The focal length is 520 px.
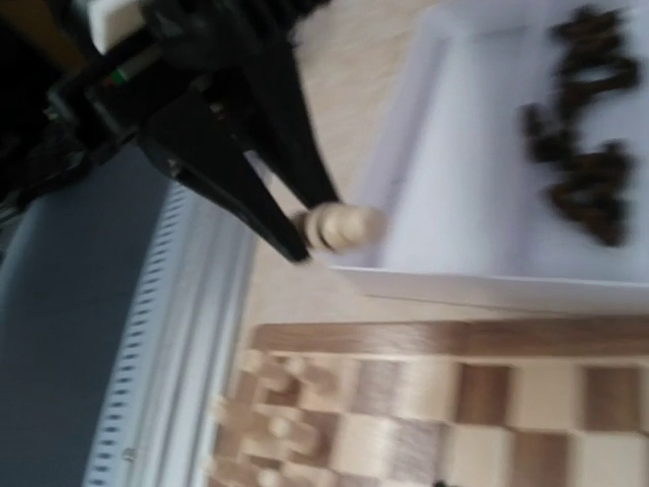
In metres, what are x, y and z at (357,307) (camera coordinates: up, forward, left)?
(-0.042, 0.335, -0.025)

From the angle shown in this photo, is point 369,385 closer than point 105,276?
Yes

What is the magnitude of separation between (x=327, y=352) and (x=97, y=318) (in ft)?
0.972

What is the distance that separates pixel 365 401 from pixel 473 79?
26.9cm

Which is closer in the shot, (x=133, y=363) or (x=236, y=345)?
(x=236, y=345)

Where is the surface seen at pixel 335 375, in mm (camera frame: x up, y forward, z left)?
(-74, 284, -9)

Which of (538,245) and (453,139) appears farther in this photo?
(453,139)

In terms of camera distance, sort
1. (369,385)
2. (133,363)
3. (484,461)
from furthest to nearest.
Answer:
(133,363)
(369,385)
(484,461)

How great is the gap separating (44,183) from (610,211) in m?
0.779

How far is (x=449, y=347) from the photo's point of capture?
256 millimetres

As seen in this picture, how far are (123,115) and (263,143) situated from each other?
0.057 metres

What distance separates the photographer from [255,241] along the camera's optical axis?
1.404 feet

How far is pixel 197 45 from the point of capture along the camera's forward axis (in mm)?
101

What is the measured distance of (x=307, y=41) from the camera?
589 mm

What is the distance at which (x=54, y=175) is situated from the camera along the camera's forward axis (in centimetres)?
74.7

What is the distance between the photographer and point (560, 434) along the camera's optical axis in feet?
0.671

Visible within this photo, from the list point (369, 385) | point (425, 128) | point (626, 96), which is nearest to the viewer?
point (369, 385)

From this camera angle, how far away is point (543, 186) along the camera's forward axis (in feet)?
1.008

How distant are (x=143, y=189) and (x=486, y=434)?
0.488 meters

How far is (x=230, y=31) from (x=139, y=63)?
7.5 centimetres

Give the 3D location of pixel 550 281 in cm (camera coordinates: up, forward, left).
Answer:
(-1.8, 23.5, -11.0)

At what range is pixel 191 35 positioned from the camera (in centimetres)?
9.7

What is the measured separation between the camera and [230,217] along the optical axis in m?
0.463
